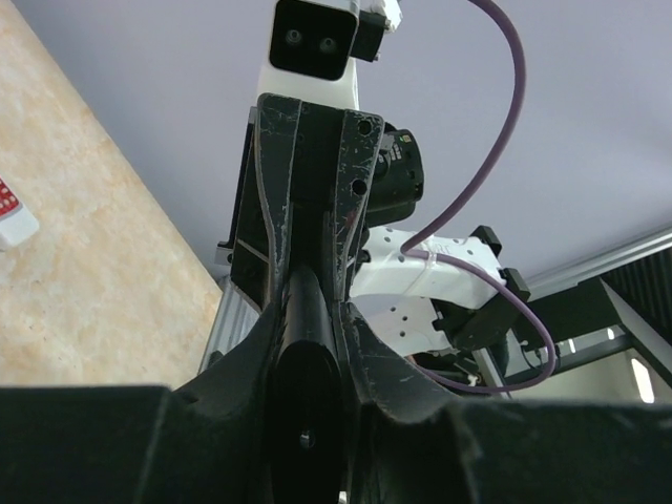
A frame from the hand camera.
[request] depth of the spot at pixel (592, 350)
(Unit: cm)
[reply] 476.3
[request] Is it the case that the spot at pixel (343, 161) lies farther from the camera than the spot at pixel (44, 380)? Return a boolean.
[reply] False
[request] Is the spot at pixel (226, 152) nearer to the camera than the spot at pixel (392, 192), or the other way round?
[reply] spot at pixel (392, 192)
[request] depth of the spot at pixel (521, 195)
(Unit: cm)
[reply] 83.7
